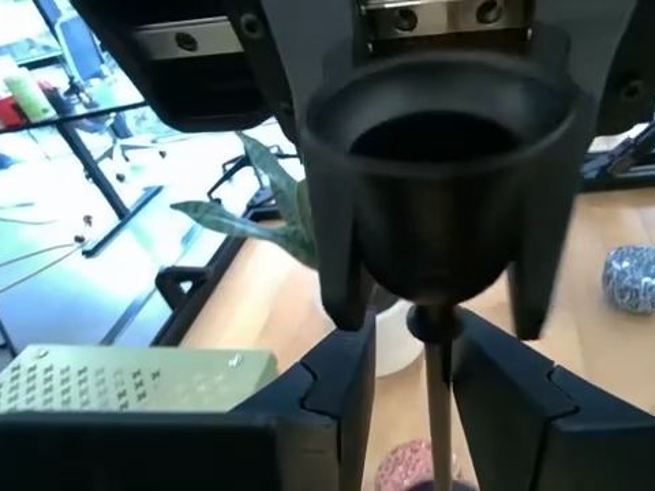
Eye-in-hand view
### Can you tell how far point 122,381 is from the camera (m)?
Around 0.304 m.

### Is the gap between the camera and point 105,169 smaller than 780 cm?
yes

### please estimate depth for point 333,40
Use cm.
Approximately 9.5 cm.

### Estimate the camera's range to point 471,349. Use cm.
Roughly 8.4 cm from the viewpoint.

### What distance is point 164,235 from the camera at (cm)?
272.4 cm.

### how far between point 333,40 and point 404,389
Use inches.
I get 14.0 in.

